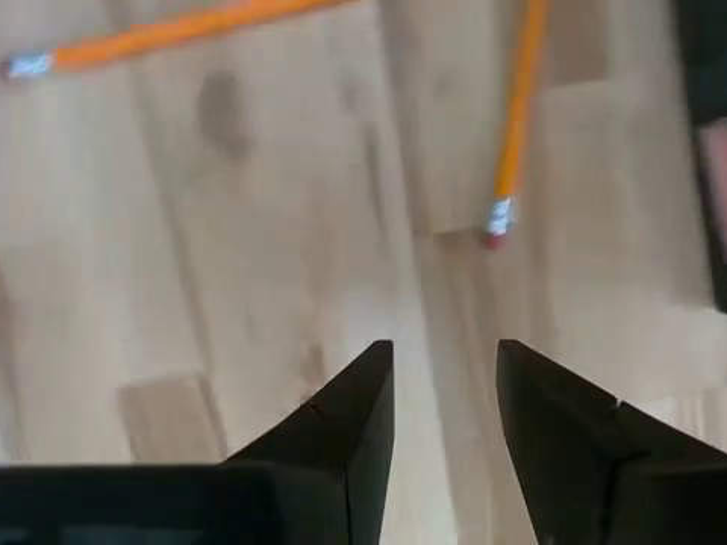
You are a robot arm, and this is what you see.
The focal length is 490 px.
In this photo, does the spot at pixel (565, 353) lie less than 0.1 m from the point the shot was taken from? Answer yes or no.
no
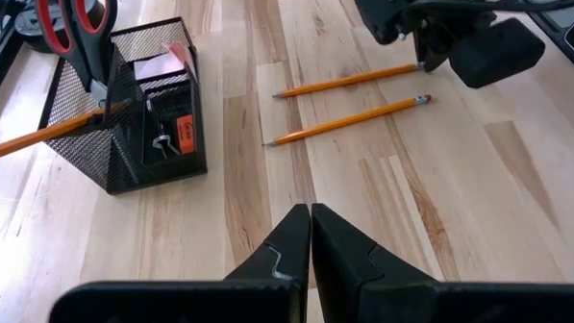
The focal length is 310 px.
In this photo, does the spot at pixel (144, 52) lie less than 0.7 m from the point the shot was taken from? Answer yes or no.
yes
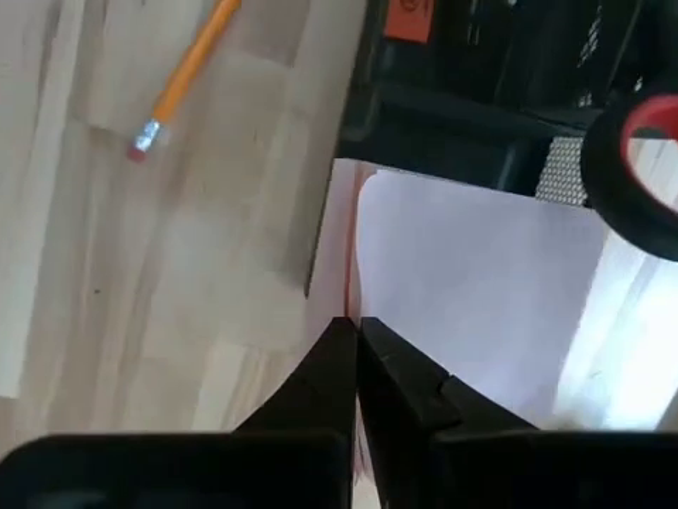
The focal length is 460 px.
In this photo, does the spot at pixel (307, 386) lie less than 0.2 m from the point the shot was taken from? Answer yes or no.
yes
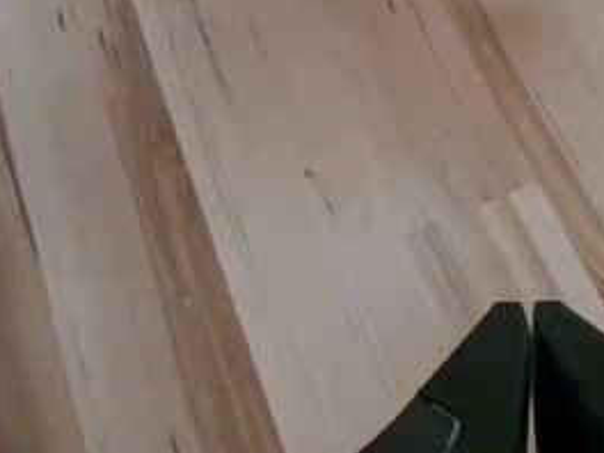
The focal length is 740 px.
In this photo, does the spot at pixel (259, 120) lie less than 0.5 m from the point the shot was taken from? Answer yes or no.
yes
